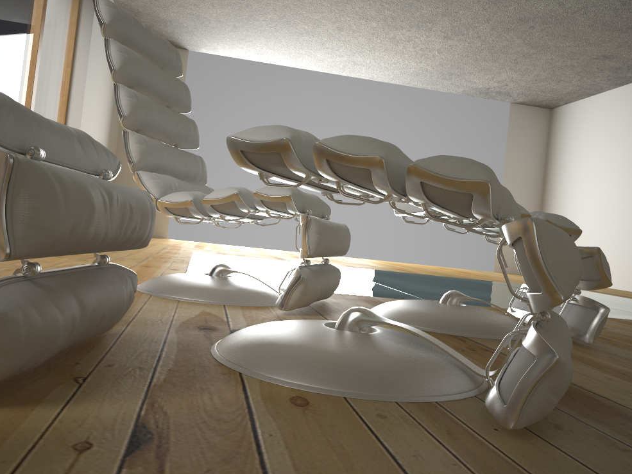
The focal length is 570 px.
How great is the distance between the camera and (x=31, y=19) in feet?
12.7

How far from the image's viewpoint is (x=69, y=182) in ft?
2.40

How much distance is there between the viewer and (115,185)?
97cm

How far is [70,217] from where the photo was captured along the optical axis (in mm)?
722

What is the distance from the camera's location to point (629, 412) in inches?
38.9

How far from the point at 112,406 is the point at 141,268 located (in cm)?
206

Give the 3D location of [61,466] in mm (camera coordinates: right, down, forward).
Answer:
(-242, 218, 545)

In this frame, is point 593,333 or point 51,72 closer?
point 593,333

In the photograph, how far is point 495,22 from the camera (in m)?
5.36

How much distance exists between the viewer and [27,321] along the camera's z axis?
70cm

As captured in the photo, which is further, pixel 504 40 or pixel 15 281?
pixel 504 40

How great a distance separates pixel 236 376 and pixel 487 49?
19.6 feet

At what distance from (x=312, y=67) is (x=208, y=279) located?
603 centimetres

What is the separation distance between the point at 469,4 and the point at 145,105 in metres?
4.04

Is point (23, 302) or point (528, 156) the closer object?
point (23, 302)

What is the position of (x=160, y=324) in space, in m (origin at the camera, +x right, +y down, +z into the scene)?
(-0.36, 0.20, 1.33)

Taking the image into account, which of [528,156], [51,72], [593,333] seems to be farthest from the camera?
[528,156]

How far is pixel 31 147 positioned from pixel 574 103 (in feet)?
26.9

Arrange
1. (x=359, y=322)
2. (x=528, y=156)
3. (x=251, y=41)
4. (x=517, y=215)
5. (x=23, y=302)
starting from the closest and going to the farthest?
(x=23, y=302) < (x=359, y=322) < (x=517, y=215) < (x=251, y=41) < (x=528, y=156)

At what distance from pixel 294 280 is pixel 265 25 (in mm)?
5062

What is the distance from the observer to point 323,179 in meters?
1.05

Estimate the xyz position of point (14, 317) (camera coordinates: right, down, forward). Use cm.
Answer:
(-36, 10, 68)

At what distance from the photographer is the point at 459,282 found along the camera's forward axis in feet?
14.7
